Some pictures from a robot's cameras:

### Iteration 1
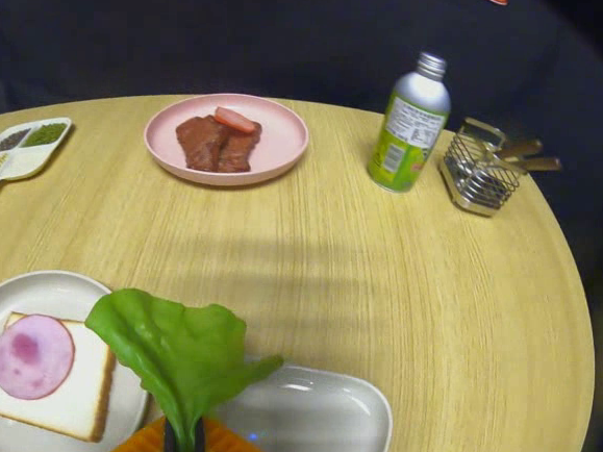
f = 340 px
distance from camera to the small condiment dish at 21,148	0.376 m.
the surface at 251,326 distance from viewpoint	0.266 m.
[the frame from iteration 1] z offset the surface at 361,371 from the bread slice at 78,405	0.088 m.

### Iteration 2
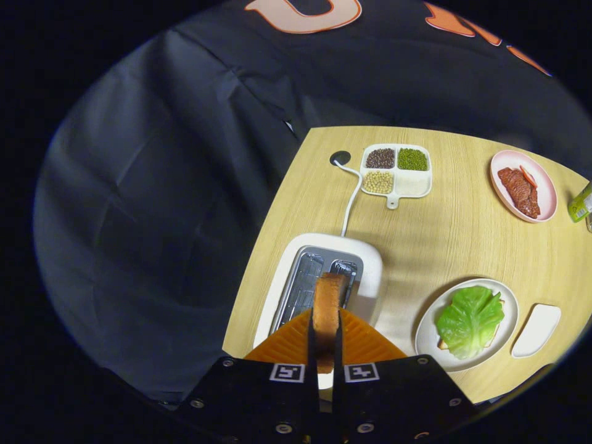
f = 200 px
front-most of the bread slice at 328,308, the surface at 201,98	The bread slice at 328,308.
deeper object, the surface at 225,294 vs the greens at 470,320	The surface at 225,294.
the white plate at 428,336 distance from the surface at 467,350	0.087 m.
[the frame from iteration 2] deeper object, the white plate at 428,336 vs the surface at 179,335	The surface at 179,335.

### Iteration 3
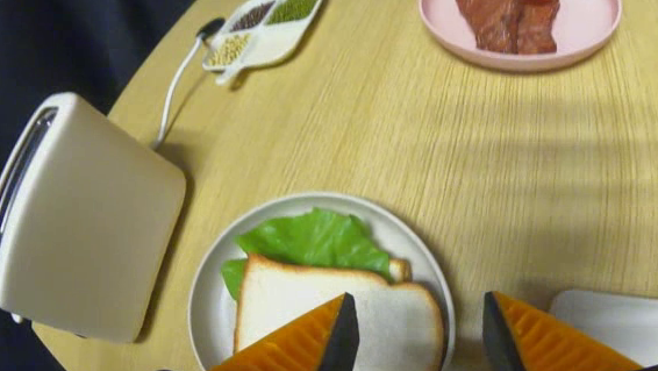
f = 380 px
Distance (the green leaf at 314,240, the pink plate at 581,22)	0.326 m.
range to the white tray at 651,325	0.155 m.
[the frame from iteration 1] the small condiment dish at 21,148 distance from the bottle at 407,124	0.518 m.
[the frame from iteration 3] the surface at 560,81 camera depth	0.259 m.
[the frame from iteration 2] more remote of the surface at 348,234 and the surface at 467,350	The surface at 348,234.
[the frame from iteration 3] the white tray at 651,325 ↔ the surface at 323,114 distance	0.333 m.
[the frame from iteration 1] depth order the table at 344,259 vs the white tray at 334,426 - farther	The table.
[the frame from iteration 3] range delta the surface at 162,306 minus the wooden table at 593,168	0.111 m.
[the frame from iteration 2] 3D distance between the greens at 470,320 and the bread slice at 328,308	0.283 m.
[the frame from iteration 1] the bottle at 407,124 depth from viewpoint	0.338 m.
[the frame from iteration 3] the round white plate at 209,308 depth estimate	0.282 m.
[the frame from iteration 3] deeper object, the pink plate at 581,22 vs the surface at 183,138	The surface at 183,138.
